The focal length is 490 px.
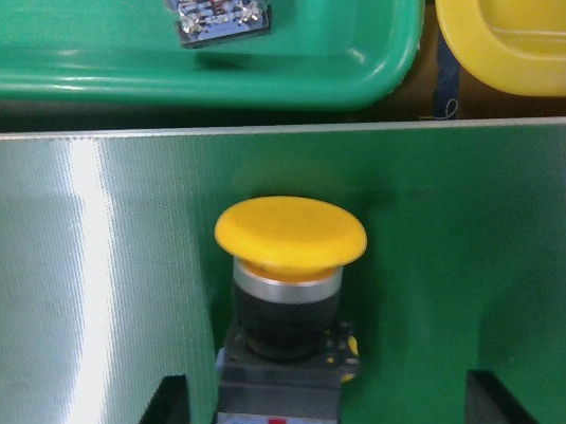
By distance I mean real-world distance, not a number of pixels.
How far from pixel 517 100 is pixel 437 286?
95 mm

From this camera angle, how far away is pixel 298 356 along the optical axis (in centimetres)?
13.1

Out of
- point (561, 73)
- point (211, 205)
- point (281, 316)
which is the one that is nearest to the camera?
point (281, 316)

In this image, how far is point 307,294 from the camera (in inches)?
4.97

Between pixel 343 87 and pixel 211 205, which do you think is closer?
pixel 211 205

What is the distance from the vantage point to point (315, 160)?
14.4cm

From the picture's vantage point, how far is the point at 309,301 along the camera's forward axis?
0.127 metres

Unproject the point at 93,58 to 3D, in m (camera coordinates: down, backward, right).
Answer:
(-0.060, -0.194, -0.075)

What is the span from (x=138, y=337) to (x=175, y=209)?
4.4cm

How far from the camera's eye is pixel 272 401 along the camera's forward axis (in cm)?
13.0

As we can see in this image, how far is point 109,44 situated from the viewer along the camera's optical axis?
0.657ft

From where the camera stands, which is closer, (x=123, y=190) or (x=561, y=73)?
(x=123, y=190)

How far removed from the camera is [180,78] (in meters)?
0.183

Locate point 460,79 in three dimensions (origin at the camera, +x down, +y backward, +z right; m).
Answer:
(-0.054, -0.201, 0.073)

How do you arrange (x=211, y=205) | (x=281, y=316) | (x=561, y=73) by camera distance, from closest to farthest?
(x=281, y=316) → (x=211, y=205) → (x=561, y=73)

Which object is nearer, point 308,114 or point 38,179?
point 38,179

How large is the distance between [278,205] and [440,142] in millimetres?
50

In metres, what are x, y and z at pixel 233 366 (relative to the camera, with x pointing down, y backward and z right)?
(0.040, -0.129, -0.013)

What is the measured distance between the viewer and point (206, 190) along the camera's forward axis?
0.147 metres

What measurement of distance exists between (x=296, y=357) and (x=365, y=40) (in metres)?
0.123

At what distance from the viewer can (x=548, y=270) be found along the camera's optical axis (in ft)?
0.490

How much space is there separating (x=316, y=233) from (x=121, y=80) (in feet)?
0.336
